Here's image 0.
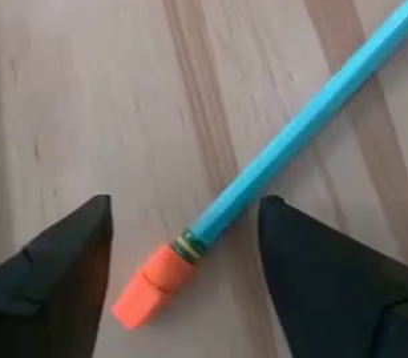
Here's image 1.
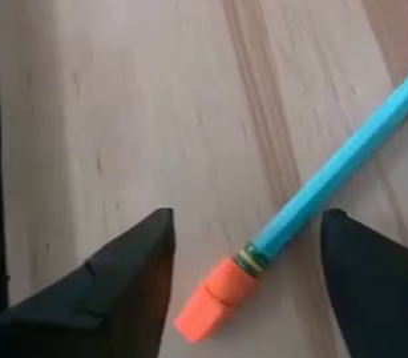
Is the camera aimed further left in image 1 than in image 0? yes
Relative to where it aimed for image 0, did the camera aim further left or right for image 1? left
